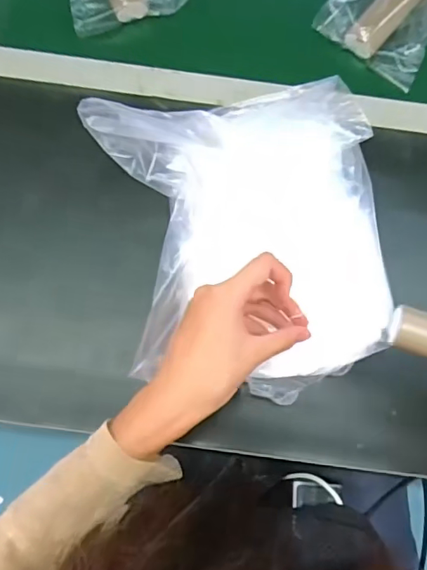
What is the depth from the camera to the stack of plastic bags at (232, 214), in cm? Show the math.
Opposite edges: (286, 88), (284, 405)
True size across the view ≈ 25.5 cm
Apparent size = √((286 - 284)² + (405 - 88)²) = 317 px
Focal length ≈ 500 px
Depth = focal length × true size / apparent size = 500 × 25.5 / 317 = 40.2 cm
